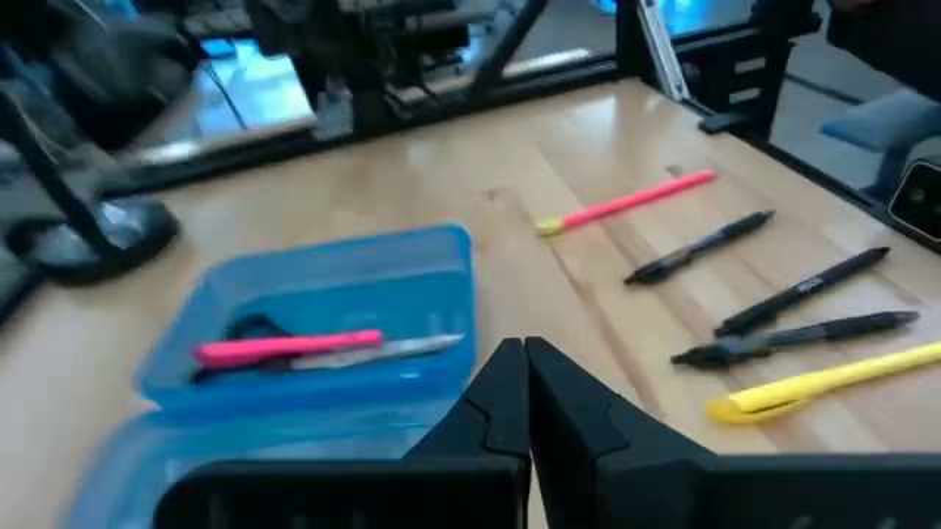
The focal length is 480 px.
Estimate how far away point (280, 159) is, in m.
0.67
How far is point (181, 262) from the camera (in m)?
0.50
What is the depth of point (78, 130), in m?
0.42
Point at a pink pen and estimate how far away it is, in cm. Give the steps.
Location: (221, 354)
Opposite edges: (195, 357), (382, 339)
Apparent size = √((382 − 195)² + (357 − 339)²) = 188 px
Actual size ≈ 13.7 cm
Distance = focal length × actual size / apparent size = 480 × 13.7 / 188 = 35.0 cm
